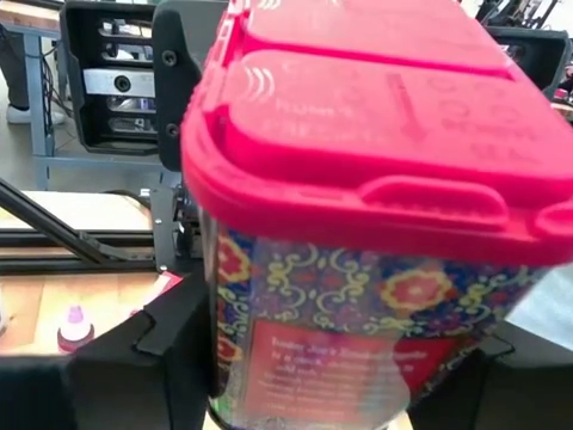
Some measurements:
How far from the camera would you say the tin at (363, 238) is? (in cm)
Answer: 4.3
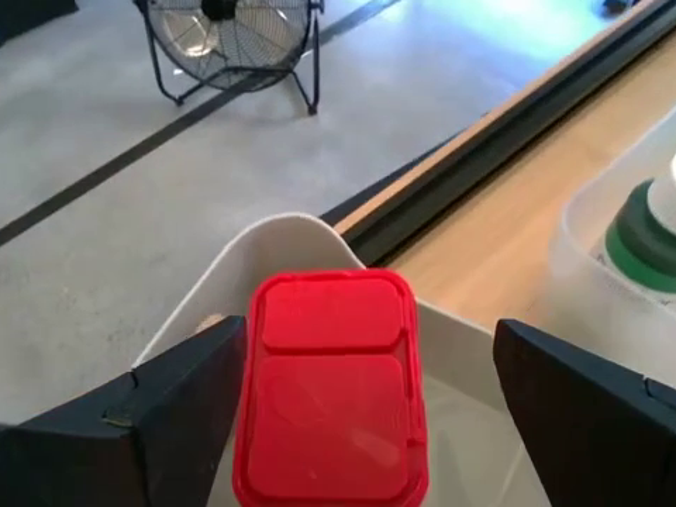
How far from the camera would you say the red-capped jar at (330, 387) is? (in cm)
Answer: 11.2
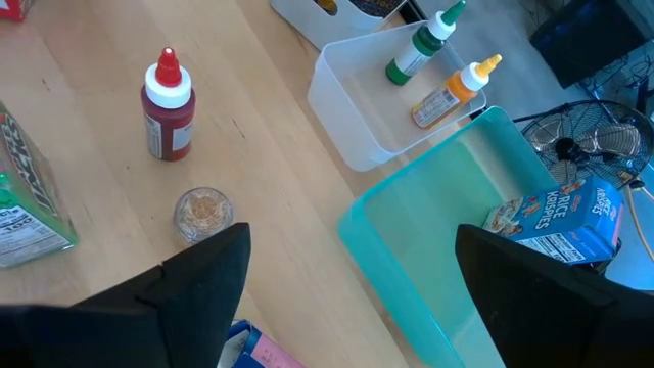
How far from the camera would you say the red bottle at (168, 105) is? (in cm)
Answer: 21.5
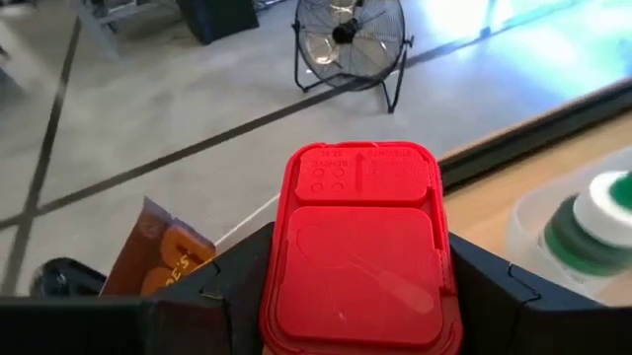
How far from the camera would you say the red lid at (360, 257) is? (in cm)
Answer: 8.1
